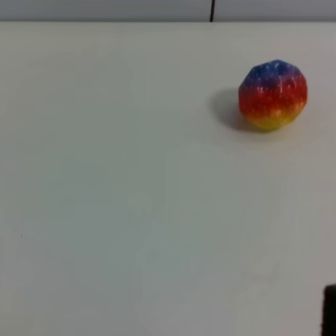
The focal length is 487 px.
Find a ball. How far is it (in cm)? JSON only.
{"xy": [272, 96], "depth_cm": 51.4}
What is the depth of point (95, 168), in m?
0.513
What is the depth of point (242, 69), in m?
0.626
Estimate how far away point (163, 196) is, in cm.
48.6
